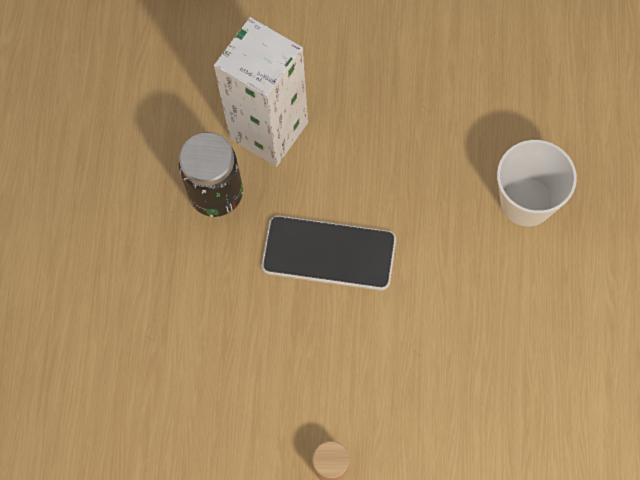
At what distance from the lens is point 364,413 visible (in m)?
1.406

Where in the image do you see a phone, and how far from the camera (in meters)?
(329, 252), 1.461 meters

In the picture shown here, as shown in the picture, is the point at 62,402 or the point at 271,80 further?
the point at 62,402

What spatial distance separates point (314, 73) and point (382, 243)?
241 millimetres

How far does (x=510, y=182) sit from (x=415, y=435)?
1.063 feet

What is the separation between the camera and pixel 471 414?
4.604 ft

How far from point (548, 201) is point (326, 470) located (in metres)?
0.421

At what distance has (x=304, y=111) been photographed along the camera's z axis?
1482mm

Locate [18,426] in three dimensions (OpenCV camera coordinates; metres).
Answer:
(-0.342, 0.211, 1.409)

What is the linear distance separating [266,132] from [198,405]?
0.320 meters

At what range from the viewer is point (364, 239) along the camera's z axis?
1.465 metres

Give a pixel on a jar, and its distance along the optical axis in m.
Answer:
(210, 174), 1.382 m

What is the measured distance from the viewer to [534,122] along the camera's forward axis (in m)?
1.519

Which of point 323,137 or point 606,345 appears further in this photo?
point 323,137

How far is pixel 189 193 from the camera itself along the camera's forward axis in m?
1.438

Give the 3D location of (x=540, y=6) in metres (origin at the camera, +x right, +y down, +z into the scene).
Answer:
(0.278, -0.295, 1.571)

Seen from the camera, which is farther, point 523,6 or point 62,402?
point 523,6

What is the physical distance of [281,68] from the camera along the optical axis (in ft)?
4.361

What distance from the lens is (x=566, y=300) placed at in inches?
56.87
